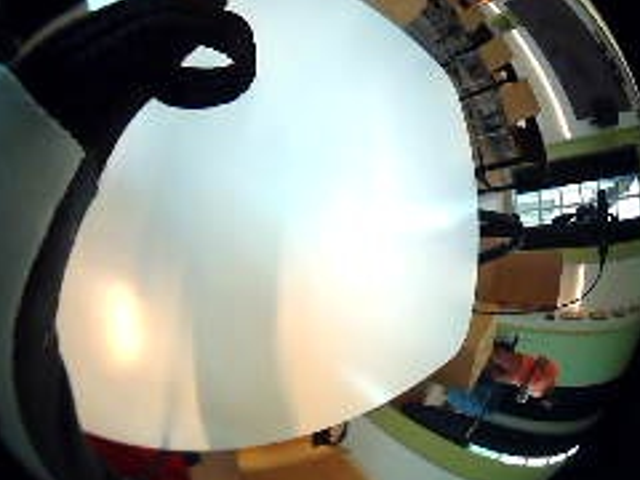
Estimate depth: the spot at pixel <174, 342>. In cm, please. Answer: 11.8 cm
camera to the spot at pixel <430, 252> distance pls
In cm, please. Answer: 26.5 cm
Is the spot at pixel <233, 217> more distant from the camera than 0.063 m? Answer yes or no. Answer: Yes
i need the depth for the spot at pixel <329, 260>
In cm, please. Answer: 18.4 cm
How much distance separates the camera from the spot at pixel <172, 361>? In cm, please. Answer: 11.6 cm
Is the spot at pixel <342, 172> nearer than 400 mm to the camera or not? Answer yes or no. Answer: Yes
